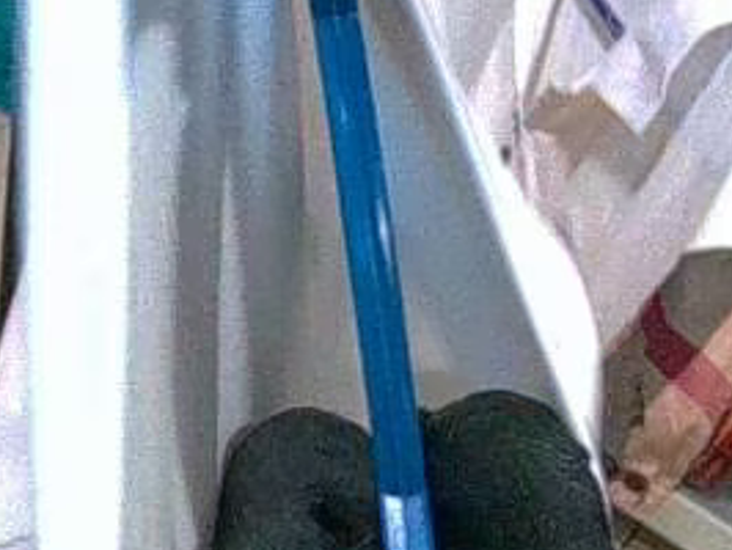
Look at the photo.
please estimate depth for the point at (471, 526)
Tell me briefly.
About 7.2 centimeters from the camera.

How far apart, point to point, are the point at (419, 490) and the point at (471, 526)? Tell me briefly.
Roughly 0.4 centimeters in a straight line.

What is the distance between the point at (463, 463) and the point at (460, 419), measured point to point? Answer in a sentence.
It's about 0.7 centimeters.

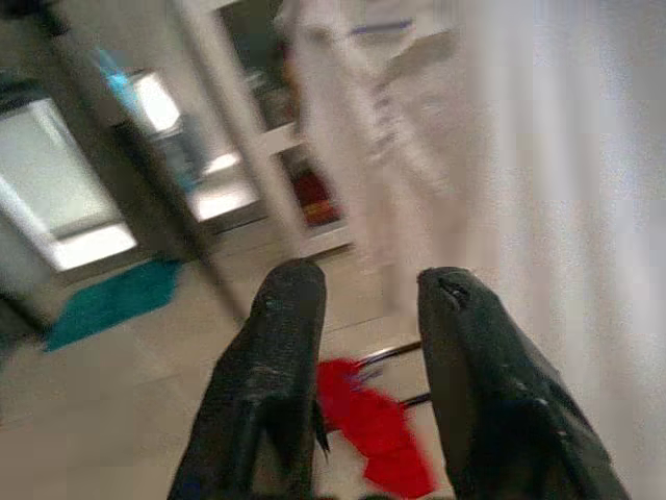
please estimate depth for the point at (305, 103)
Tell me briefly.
About 64.7 centimeters from the camera.

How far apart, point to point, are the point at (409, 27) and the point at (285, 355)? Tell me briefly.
Roughly 51.8 centimeters in a straight line.

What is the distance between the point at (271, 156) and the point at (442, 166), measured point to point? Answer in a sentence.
It's about 58.8 centimeters.

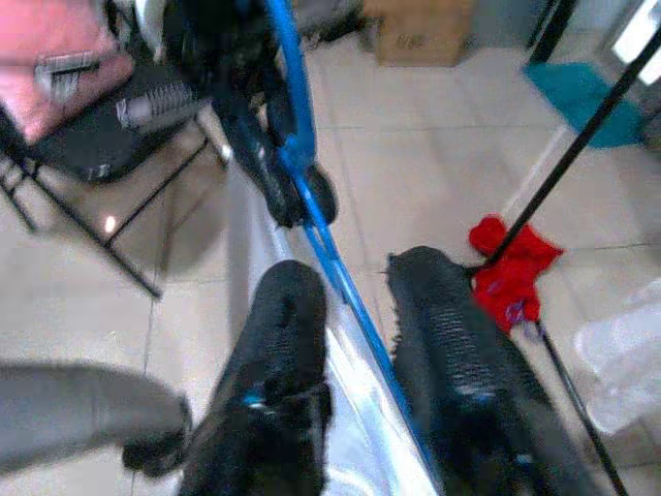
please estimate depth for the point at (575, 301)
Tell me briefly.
About 102.4 centimeters from the camera.

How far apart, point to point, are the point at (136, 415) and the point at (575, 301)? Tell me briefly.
Roughly 99.8 centimeters in a straight line.

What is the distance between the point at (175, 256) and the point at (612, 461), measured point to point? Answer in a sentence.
It's about 107.8 centimeters.

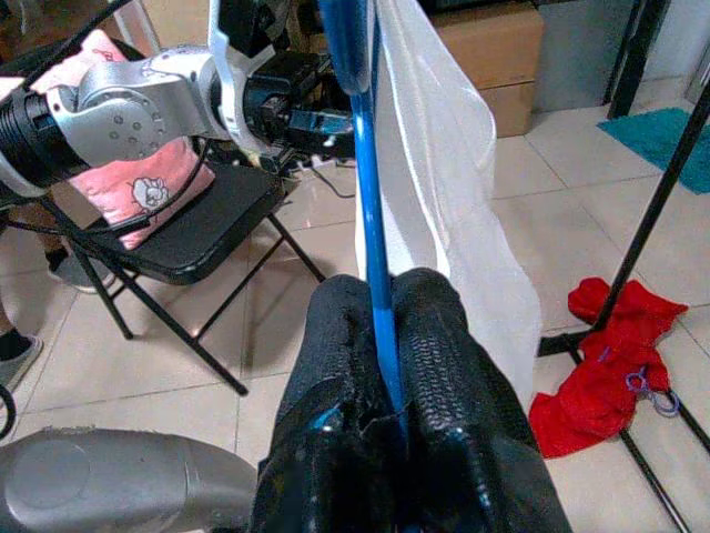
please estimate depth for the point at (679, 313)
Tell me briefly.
About 97.4 centimeters from the camera.

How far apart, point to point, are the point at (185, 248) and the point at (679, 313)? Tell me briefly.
Roughly 106.5 centimeters in a straight line.

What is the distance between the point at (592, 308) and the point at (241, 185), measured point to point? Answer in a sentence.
It's about 85.4 centimeters.

